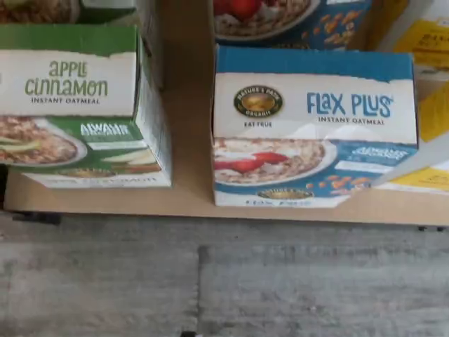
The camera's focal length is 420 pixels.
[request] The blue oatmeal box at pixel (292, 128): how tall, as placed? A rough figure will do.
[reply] 8 inches
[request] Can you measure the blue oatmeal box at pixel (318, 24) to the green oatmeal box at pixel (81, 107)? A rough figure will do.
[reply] 8 inches
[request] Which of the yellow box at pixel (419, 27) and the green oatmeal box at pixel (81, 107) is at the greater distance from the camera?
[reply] the yellow box
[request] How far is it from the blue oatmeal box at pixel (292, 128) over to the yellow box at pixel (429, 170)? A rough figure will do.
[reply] 6 inches
